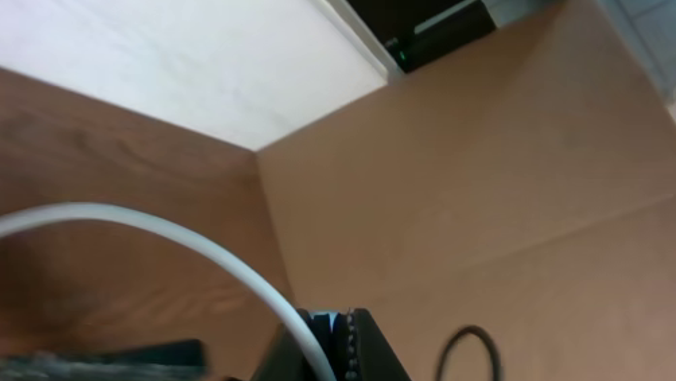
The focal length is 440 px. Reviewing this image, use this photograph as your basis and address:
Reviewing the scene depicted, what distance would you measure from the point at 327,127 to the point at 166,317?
0.53m

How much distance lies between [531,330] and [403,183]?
0.35m

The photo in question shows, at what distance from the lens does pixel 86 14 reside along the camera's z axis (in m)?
0.51

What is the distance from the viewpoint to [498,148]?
0.83 metres

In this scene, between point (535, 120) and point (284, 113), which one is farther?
point (284, 113)

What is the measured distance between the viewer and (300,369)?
2.73 inches

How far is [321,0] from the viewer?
0.63 m

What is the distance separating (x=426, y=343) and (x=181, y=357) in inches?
28.73

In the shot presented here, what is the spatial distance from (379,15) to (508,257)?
515 mm

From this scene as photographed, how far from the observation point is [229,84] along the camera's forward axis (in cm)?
74.6

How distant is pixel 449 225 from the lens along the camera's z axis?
0.85 m

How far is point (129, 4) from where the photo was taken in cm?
51.9

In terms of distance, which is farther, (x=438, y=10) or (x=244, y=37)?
(x=438, y=10)

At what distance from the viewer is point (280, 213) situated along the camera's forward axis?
39.62 inches

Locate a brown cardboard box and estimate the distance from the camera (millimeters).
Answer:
[505, 178], 820 millimeters

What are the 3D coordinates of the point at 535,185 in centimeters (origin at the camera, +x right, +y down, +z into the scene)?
(35.9, -1.0, 79.9)

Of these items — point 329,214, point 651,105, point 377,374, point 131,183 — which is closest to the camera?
point 377,374

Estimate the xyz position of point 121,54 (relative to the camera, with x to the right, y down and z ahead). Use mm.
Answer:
(-299, -188, 593)
